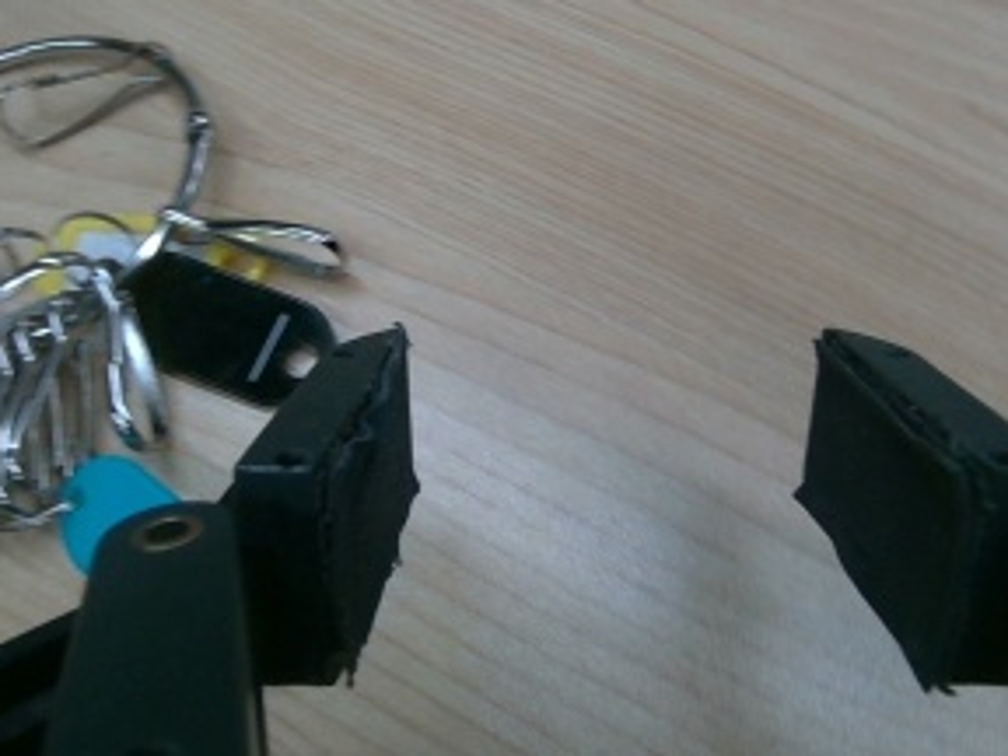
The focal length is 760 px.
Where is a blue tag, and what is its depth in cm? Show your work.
Position in the image: (113, 488)
Opposite edges: (65, 533), (145, 471)
Span in pixels = sqrt((145 - 65)**2 + (533 - 471)**2) = 101 px
Physical span ~ 1.6 cm
Distance = focal length * physical span / span in pixels = 760 * 1.6 / 101 = 12.0 cm
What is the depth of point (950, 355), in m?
0.15
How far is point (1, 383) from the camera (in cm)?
14.0
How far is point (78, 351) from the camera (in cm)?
14.4
